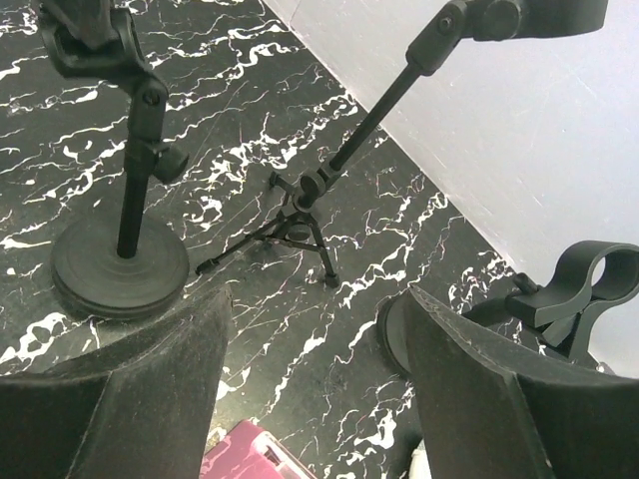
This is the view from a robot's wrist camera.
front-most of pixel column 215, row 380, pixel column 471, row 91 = pixel column 215, row 380
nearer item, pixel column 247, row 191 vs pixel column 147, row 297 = pixel column 147, row 297
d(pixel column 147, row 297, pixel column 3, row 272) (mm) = 120
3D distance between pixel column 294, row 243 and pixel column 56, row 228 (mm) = 230
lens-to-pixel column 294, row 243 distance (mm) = 431
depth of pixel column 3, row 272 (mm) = 334
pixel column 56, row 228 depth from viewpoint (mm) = 366
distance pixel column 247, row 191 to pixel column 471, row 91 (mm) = 329
